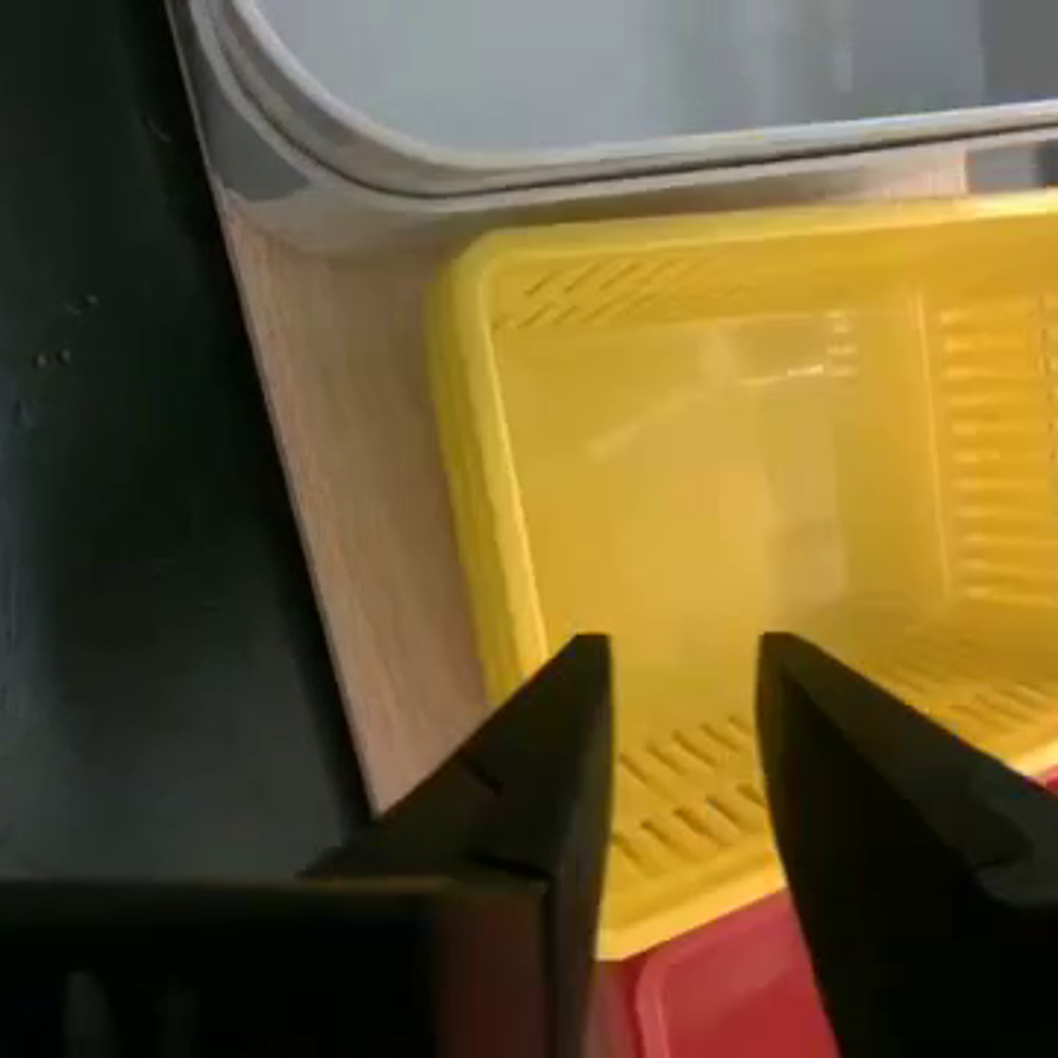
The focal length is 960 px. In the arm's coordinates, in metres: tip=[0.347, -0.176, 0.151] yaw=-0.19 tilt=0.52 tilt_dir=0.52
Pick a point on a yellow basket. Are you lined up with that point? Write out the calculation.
Yellow basket: at (809, 412)
Where the gripper would land: (462, 599)
Error right in the image ≈ 0.090 m
Error up in the image ≈ 0.046 m
Image right, in the arm's axes = (cos(yaw), sin(yaw)) = (cos(-0.19), sin(-0.19)) = (0.982, -0.189)
Image up, in the arm's axes = (-sin(yaw), cos(yaw)) = (0.189, 0.982)
Move = error right × image right + error up × image up = 0.090 × (0.982, -0.189) + 0.046 × (0.189, 0.982) = (0.097, 0.028) m
Goal = tip + move = (0.347, -0.176) + (0.097, 0.028) = (0.444, -0.148) m
Length of the move = √(0.097² + 0.028²) = 0.101 m
Lined up (within 0.02 m)? 0.101 ≥ 0.02, so no
